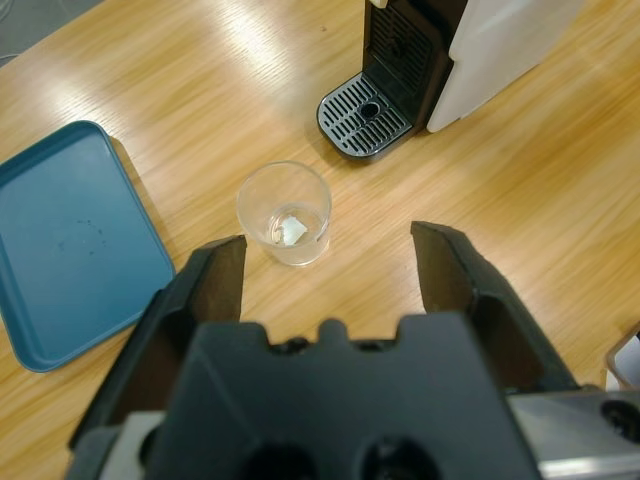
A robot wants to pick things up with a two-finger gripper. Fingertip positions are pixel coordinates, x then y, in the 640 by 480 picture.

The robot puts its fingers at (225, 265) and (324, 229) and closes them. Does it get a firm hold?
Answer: No

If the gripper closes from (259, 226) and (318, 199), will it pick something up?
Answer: No

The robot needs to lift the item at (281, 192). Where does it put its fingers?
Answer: [[239, 232], [336, 191]]

